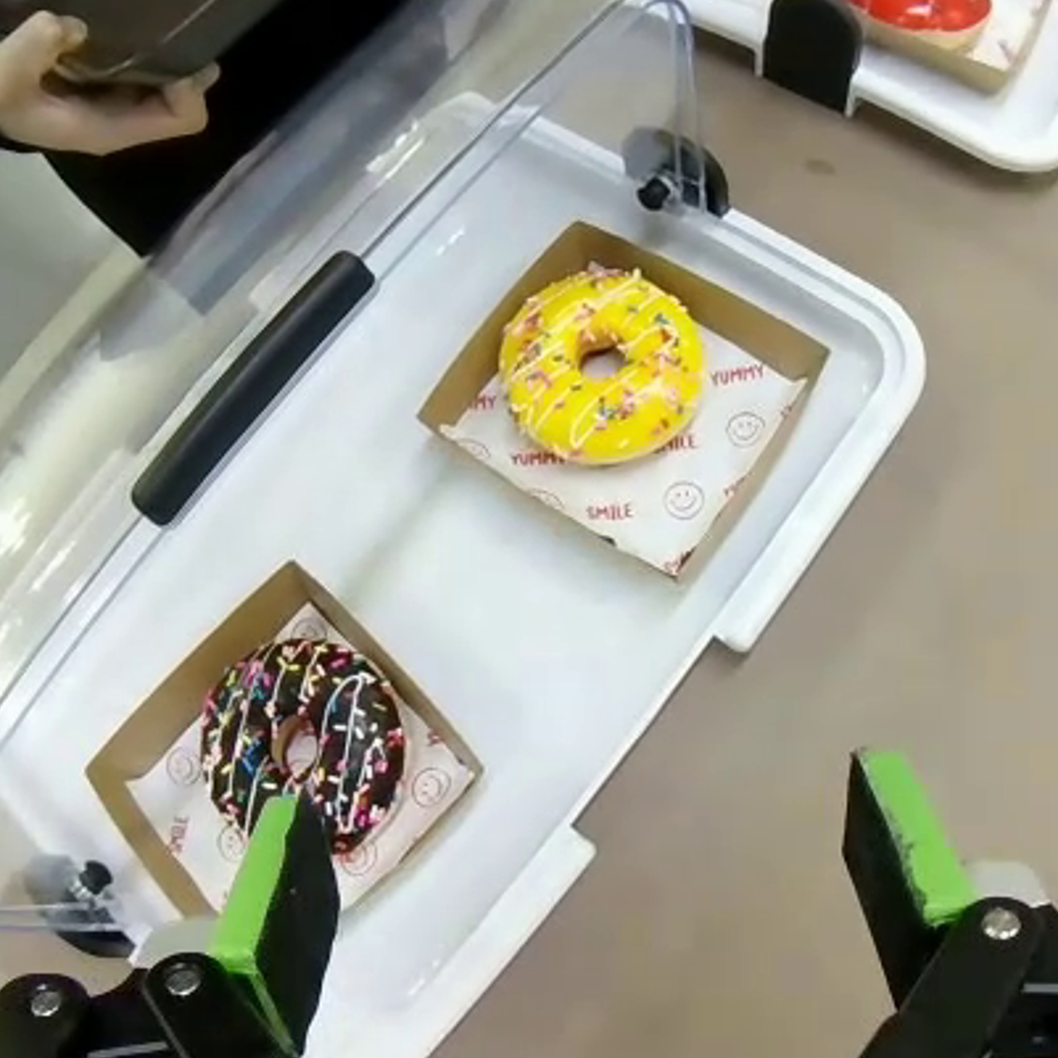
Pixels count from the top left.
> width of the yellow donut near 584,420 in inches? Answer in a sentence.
A grasp on the yellow donut near 584,420 requires a jaw opening of about 3.6 inches.
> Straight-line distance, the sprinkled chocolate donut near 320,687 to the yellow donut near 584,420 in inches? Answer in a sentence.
Measured point to point, the sprinkled chocolate donut near 320,687 and the yellow donut near 584,420 are 6.2 inches apart.
